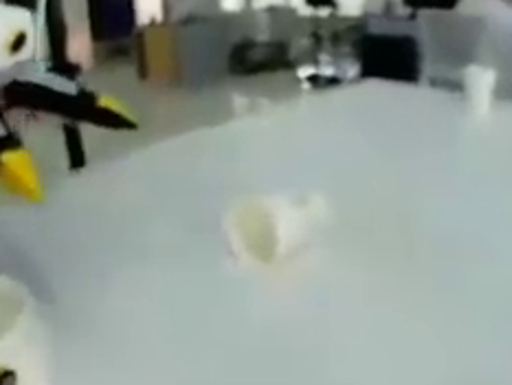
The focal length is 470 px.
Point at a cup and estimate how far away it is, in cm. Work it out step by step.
Pixel: (271, 227)
Edges: (225, 229), (319, 229)
Size in pixels = 319 - 225 = 94 px
True size: about 9.2 cm
Depth = focal length * true size / size in pixels = 470 * 9.2 / 94 = 46.0 cm
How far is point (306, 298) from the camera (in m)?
0.385
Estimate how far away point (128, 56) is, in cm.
574.5
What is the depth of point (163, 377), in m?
0.299
